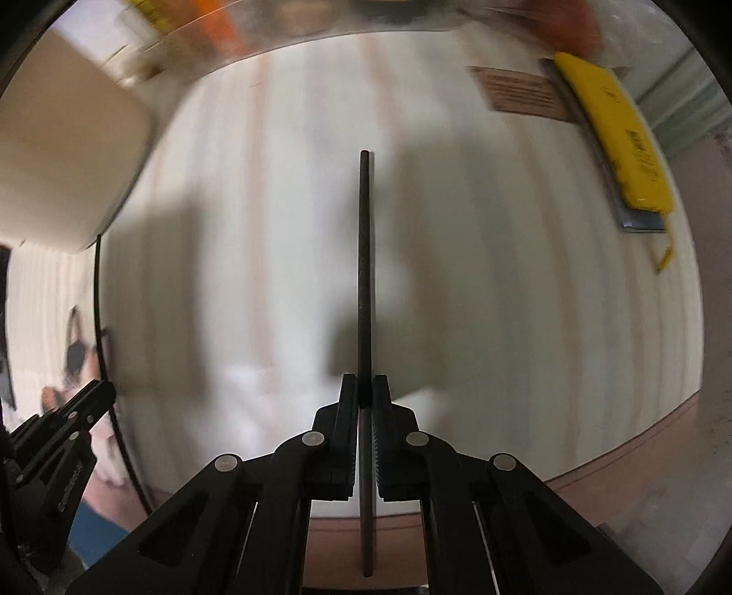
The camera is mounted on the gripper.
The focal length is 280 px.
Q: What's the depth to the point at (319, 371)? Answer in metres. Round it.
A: 0.14
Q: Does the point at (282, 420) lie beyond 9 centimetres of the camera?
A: yep
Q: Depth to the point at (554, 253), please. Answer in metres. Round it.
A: 0.14
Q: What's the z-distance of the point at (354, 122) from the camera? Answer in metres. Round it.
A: 0.14
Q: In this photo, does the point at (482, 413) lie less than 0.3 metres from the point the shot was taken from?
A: yep
